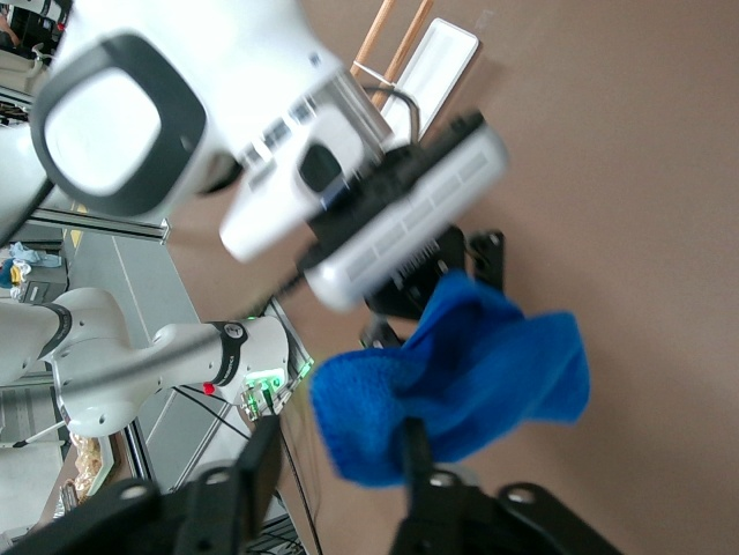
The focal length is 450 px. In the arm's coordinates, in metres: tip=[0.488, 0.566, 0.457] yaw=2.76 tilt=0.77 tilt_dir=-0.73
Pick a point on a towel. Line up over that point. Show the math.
Towel: pixel (462, 370)
Going straight down, the gripper lands at: (342, 442)
Offset right in the image ≈ 0.021 m
Offset up in the image ≈ 0.023 m
Image right, in the arm's axes = (cos(yaw), sin(yaw)) = (cos(2.76), sin(2.76)) = (-0.928, 0.372)
Image up, in the arm's axes = (-sin(yaw), cos(yaw)) = (-0.372, -0.928)
Move = offset right · image right + offset up · image up = 0.021 · (-0.928, 0.372) + 0.023 · (-0.372, -0.928) = (-0.028, -0.014) m
Goal = tip + move = (0.488, 0.566) + (-0.028, -0.014) = (0.460, 0.552) m
Distance to move = √((-0.028)² + (-0.014)²) = 0.031 m
Already lined up (within 0.02 m)? 0.031 ≥ 0.02, so no
